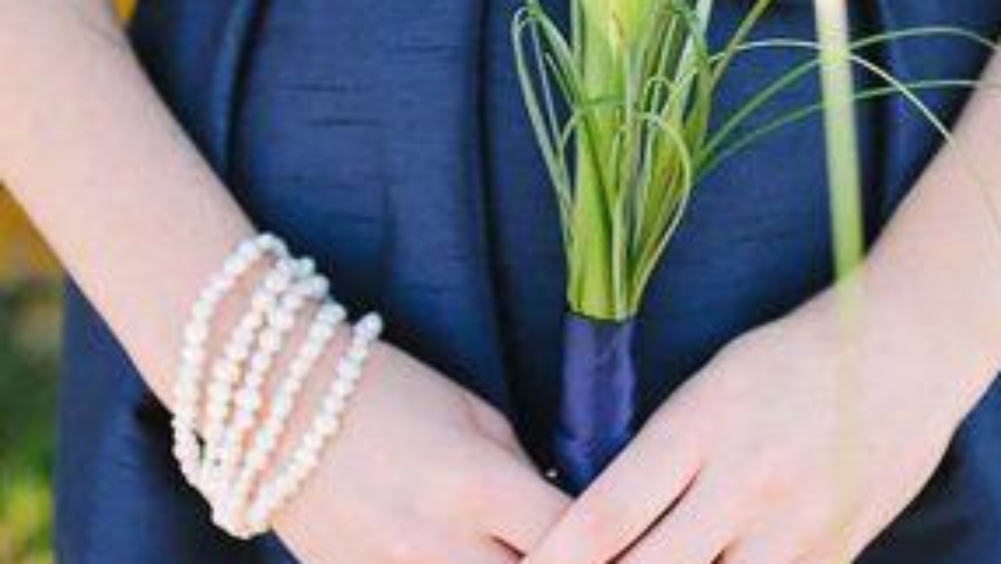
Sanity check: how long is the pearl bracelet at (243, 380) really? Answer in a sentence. The object referred to as the pearl bracelet at (243, 380) is roughly 3.5 in long.
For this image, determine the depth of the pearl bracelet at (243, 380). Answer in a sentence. Seen from the camera, the pearl bracelet at (243, 380) lies at a depth of 45.3 in.
